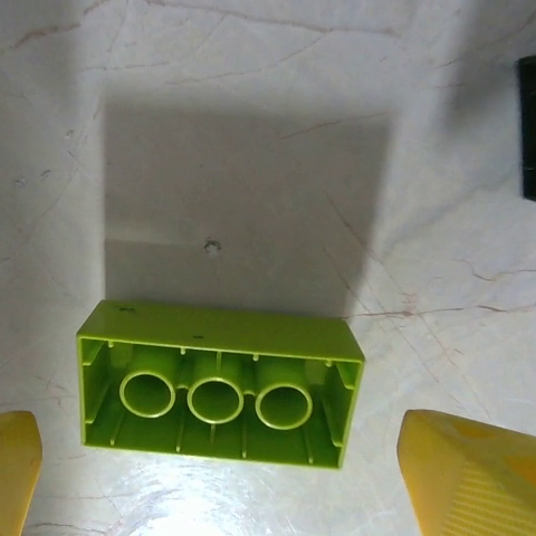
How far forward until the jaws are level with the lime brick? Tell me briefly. I'd say 18 mm.
